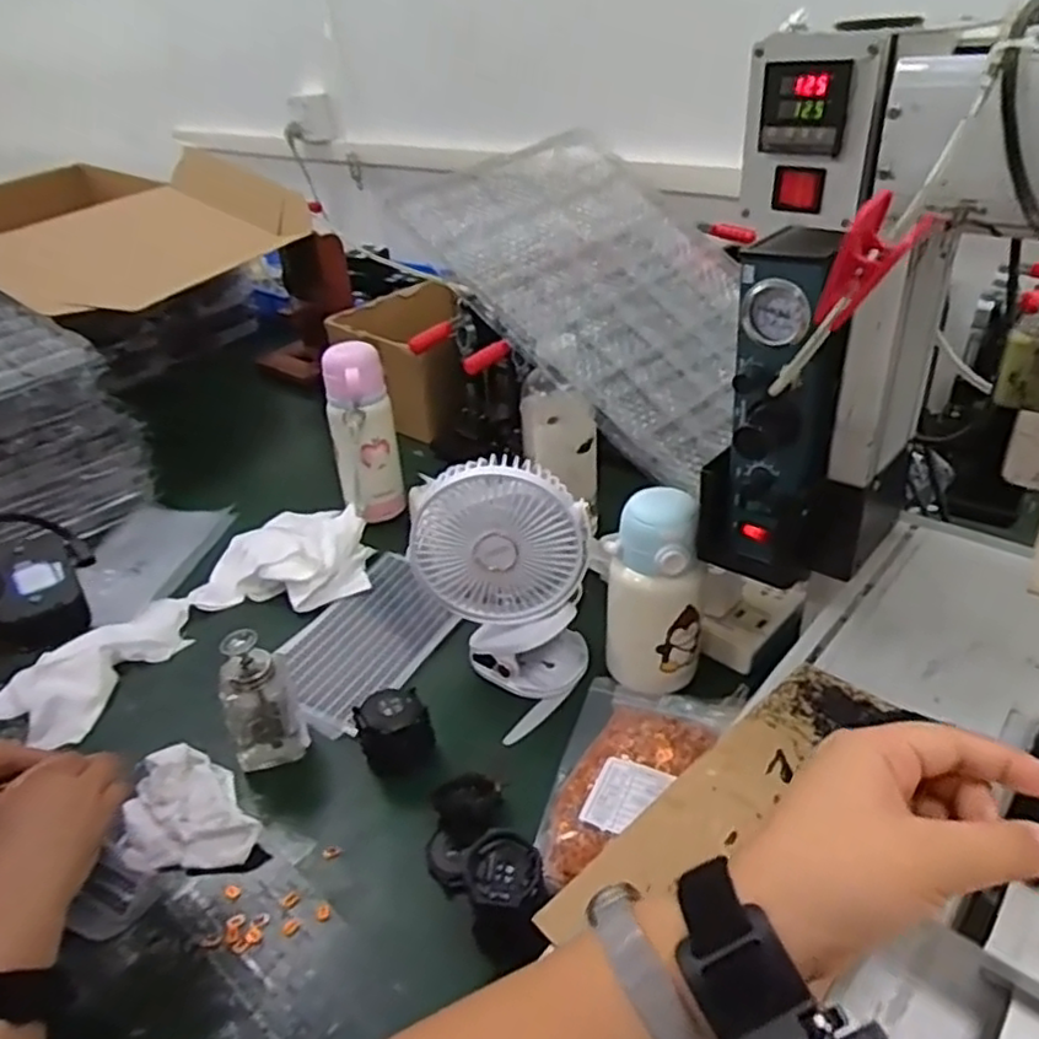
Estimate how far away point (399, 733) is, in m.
0.623
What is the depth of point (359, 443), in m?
0.874
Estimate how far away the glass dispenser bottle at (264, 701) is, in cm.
64.1
